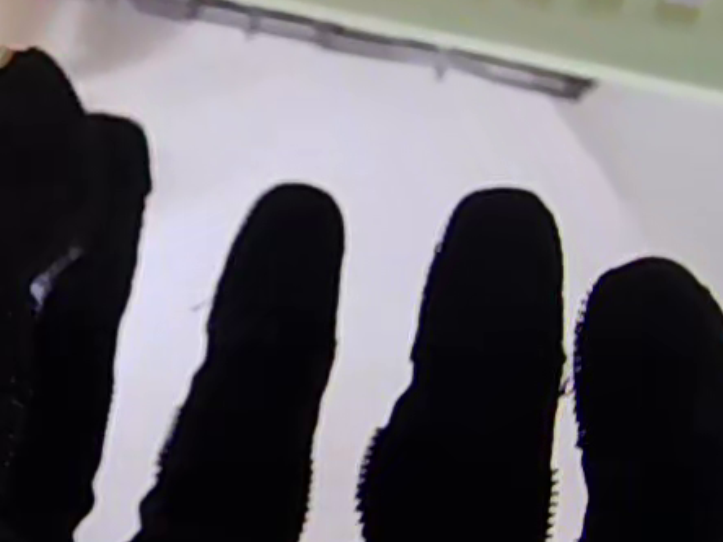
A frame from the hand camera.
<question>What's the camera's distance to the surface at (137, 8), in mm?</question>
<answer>595</answer>
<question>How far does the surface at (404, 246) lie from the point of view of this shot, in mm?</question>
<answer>491</answer>
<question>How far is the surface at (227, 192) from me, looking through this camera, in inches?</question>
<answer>21.4</answer>
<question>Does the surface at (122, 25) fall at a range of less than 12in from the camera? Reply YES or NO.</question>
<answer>NO</answer>
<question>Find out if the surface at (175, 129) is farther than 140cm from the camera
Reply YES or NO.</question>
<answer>NO</answer>
